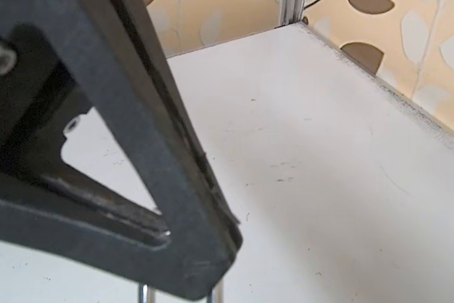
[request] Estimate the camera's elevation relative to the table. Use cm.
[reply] 36.4
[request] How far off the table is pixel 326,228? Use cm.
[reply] 0.0
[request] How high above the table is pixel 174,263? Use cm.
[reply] 28.4
